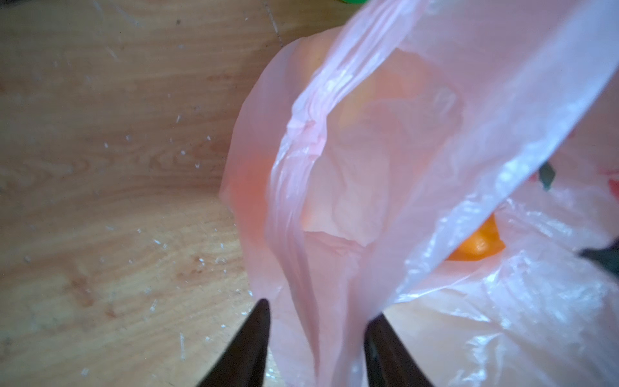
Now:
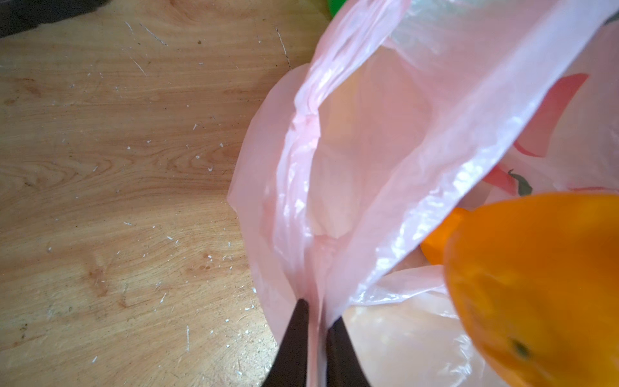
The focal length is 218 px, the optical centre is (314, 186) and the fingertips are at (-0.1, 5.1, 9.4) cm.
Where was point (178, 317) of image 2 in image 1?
[170, 324]
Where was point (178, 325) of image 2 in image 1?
[171, 332]
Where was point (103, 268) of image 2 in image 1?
[87, 277]
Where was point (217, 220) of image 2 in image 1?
[207, 221]
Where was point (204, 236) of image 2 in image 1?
[194, 238]
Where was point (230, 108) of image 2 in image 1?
[215, 97]
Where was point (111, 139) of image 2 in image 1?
[85, 137]
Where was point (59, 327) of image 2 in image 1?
[45, 340]
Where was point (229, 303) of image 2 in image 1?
[224, 308]
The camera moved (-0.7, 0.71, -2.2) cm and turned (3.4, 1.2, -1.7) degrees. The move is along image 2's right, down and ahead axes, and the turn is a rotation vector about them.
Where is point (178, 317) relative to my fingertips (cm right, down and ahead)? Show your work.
Match in image 1: (170, 324)
Lens distortion: small
Without the rotation = (170, 324) rotated by (-3.4, -1.2, 1.7) degrees = (153, 340)
Shift in x = 153 − 178 = -25 px
Pixels from centre = 153 − 314 = -161 px
Depth = (focal length × move right − pixels from centre × move ahead) ÷ shift = (218 × (-0.7) − (-161) × (-2.2)) ÷ (-25) = (-152.6 − 354.2) ÷ (-25) = -506.8 ÷ (-25) = 20.3 cm
Right of the camera ≈ -12.8 cm
Down from the camera ≈ 11.5 cm
Offset = (right, down, depth) − fingertips = (-12.8, 11.5, 20.3) − (-0.1, 5.1, 9.4) = (-12.7, 6.4, 10.9) cm
Between the fingers? no
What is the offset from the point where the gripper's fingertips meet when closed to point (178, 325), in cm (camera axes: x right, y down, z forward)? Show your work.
Match in image 1: (171, 332)
Lens distortion: small
Without the rotation = (171, 332) rotated by (-3.4, -1.2, 1.7) degrees = (153, 349)
Shift in x = 153 − 178 = -25 px
Pixels from centre = 153 − 314 = -161 px
Depth = (focal length × move right − pixels from centre × move ahead) ÷ shift = (218 × (-0.7) − (-161) × (-2.2)) ÷ (-25) = (-152.6 − 354.2) ÷ (-25) = -506.8 ÷ (-25) = 20.3 cm
Right of the camera ≈ -12.8 cm
Down from the camera ≈ 12.2 cm
Offset = (right, down, depth) − fingertips = (-12.8, 12.2, 20.3) − (-0.1, 5.1, 9.4) = (-12.7, 7.1, 10.9) cm
Between the fingers? no
